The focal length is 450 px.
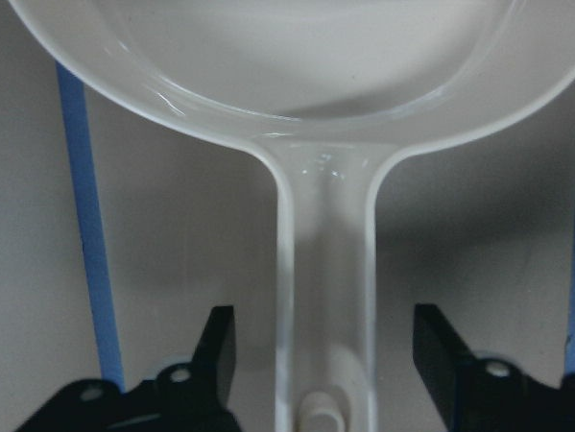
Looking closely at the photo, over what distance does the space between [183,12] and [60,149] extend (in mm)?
78

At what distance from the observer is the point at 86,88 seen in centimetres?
19.1

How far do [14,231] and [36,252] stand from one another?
1.3cm

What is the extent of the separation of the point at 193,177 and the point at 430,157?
11.1cm

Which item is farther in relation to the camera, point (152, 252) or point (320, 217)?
point (152, 252)

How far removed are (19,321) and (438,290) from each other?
19.8cm

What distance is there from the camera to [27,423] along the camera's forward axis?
87 mm

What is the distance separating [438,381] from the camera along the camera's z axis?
0.410 ft

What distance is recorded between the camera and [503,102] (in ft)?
0.581

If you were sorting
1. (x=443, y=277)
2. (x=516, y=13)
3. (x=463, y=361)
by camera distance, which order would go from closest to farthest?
(x=463, y=361)
(x=516, y=13)
(x=443, y=277)

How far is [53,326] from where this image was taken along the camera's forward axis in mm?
207

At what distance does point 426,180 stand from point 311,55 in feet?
0.259

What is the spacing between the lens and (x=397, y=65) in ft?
0.651

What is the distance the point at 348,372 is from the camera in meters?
0.151

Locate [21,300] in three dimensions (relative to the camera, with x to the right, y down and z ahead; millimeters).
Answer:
(-120, 38, 204)

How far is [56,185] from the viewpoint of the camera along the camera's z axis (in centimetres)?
19.7

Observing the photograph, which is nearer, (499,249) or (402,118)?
(402,118)

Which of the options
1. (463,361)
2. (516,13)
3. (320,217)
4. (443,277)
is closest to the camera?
(463,361)

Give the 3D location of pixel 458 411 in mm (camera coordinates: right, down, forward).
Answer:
(43, 49, 112)

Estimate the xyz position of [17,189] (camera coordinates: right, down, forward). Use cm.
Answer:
(-11.7, -1.1, 19.5)

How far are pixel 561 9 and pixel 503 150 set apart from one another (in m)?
0.063

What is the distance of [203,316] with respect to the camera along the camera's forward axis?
0.214 metres

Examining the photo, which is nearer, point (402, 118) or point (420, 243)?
point (402, 118)
